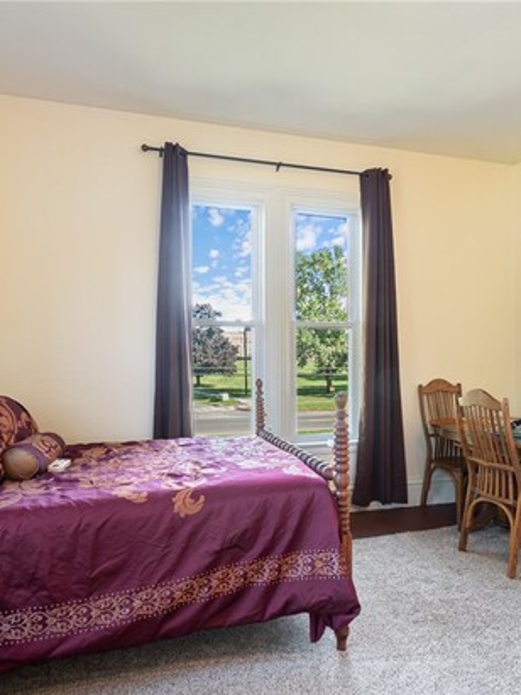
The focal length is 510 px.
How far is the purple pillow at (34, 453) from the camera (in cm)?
225.0
